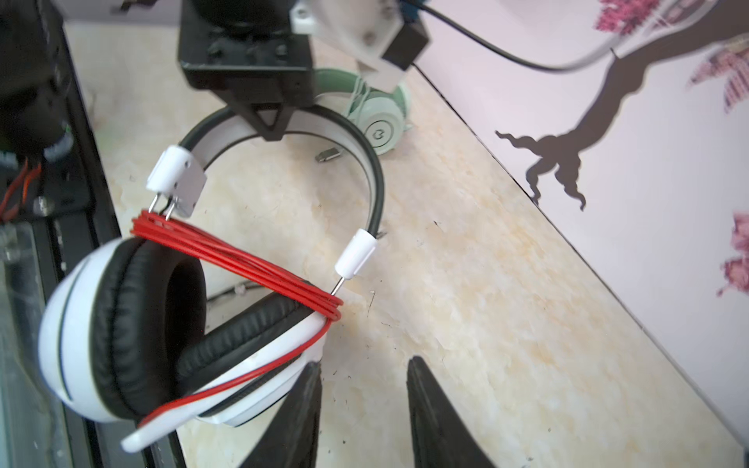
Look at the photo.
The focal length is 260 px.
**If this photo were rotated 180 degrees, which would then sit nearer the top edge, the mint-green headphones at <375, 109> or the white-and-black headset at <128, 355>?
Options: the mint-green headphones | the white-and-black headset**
the white-and-black headset

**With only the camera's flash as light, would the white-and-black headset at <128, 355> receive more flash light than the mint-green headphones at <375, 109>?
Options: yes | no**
yes

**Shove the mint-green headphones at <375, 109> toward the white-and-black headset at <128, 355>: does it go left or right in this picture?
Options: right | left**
left

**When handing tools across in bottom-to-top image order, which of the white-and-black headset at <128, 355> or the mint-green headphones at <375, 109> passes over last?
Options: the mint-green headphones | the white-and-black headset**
the mint-green headphones

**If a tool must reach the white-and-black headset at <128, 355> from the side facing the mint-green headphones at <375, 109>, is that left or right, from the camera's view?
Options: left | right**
right

